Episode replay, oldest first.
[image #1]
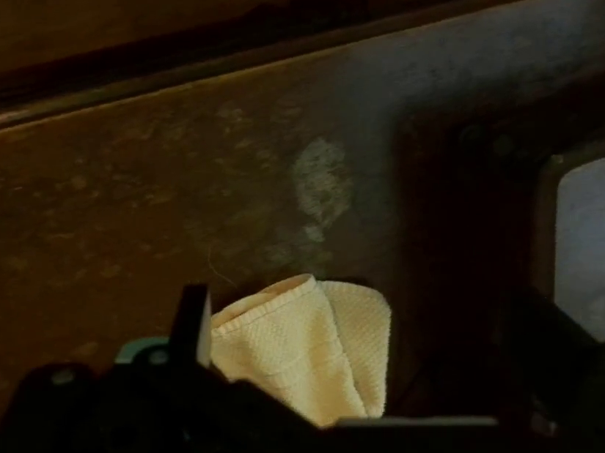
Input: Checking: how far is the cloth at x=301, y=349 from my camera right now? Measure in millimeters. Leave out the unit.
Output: 478
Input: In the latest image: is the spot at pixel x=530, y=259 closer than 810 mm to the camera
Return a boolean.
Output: True
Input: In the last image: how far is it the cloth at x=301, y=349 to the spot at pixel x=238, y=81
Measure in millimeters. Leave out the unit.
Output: 236
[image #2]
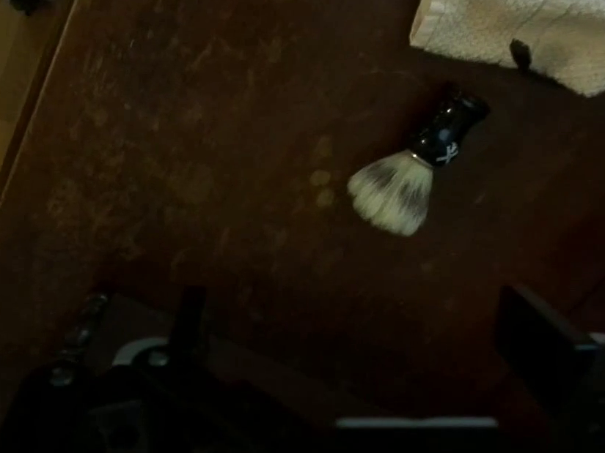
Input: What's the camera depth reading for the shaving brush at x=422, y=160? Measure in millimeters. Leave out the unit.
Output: 375
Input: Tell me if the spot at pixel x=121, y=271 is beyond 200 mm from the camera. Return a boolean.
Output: True
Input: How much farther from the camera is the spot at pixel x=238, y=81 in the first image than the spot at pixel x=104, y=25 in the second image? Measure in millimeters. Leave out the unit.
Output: 61
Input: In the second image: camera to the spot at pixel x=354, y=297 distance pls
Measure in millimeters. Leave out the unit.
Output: 452
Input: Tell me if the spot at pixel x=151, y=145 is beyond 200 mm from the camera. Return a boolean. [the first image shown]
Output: True
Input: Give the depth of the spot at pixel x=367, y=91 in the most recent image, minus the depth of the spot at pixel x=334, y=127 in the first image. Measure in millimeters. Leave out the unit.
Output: -65
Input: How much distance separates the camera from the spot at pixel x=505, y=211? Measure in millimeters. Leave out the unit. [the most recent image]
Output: 432
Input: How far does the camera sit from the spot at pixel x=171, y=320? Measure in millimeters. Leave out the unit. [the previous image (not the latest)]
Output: 459
